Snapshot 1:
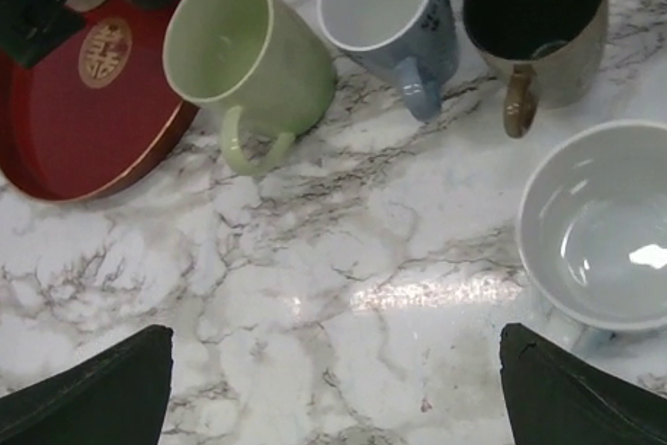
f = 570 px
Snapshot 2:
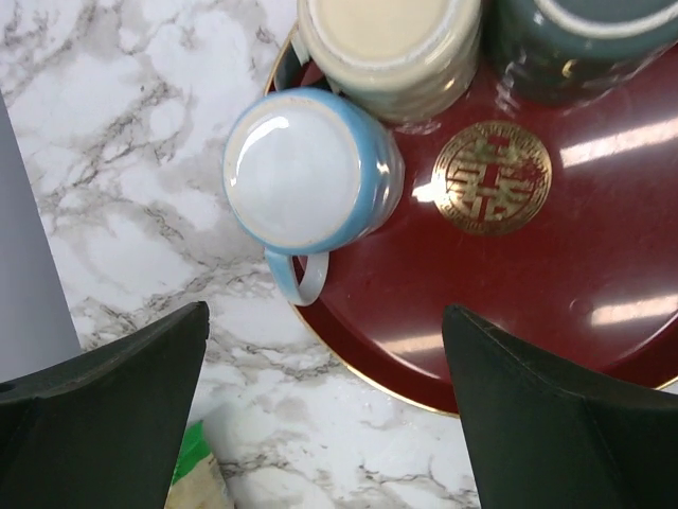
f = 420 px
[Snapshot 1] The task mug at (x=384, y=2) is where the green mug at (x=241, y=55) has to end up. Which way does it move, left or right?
right
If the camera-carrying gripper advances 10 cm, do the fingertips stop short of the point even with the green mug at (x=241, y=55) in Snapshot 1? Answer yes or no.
yes
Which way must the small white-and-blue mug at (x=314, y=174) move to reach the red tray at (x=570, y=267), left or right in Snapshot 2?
right
